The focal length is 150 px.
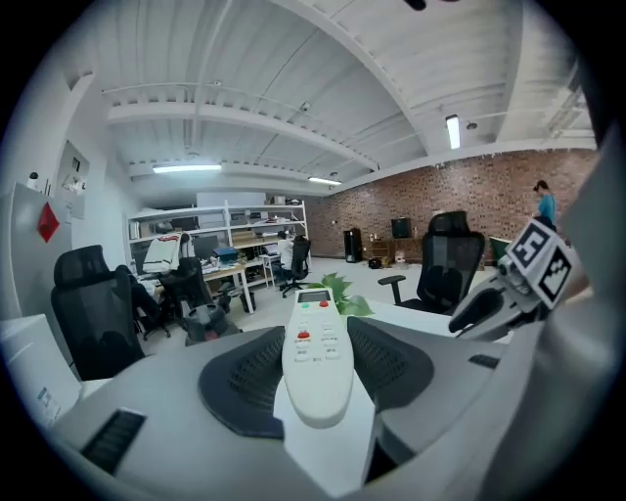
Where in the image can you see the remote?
[317, 341]

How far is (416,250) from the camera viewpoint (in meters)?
3.367

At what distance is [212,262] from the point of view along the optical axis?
7.107 ft

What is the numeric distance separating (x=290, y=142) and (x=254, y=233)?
6.700 feet

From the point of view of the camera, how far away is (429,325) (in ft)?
1.328

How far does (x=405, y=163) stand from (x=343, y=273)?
335.1 centimetres

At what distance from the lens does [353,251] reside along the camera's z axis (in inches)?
181.54

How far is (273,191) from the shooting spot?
4067 millimetres

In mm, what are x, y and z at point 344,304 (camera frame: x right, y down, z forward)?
(82, 157, 388)

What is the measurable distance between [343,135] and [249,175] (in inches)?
96.93

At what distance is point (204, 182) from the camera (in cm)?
273.5

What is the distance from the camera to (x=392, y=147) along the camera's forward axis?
2807mm

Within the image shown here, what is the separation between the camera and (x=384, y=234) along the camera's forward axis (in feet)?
13.360

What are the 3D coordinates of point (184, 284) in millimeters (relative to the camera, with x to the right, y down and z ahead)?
(-1126, 313, 1009)

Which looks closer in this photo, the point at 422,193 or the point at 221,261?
the point at 221,261

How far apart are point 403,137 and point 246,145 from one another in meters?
3.126

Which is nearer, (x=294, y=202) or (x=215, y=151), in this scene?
(x=215, y=151)
